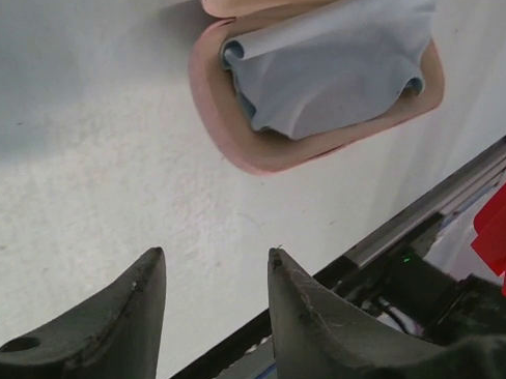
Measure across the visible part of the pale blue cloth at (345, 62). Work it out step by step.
Physical span ≈ 5.4 cm
Edges: (325, 6), (366, 120)
Apparent span = √((366 - 325)² + (120 - 6)²) = 121 px
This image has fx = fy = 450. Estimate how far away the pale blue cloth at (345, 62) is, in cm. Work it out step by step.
Depth = focal length · physical span / apparent span = 450 · 5.4 / 121 = 20.1 cm
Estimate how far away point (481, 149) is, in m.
0.53
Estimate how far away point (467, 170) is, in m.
0.55
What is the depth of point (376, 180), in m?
0.36
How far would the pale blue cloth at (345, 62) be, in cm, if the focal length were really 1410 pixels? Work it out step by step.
Depth = focal length · physical span / apparent span = 1410 · 5.4 / 121 = 62.9 cm
